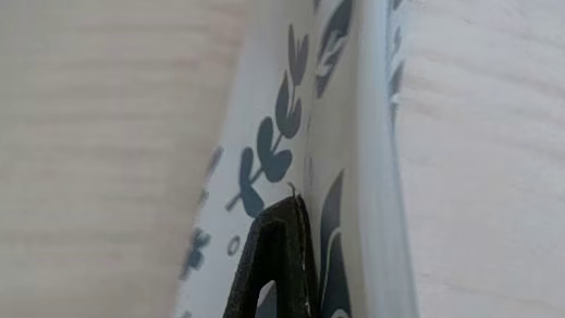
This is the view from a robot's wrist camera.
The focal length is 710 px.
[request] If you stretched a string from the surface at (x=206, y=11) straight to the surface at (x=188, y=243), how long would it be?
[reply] 3.1 inches
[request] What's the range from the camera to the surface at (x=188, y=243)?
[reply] 6.8 inches
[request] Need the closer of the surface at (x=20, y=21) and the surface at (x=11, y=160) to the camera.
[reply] the surface at (x=11, y=160)
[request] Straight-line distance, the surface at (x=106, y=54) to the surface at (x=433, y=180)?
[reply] 3.9 inches
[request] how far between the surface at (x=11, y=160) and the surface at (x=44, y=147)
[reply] 0.4 inches
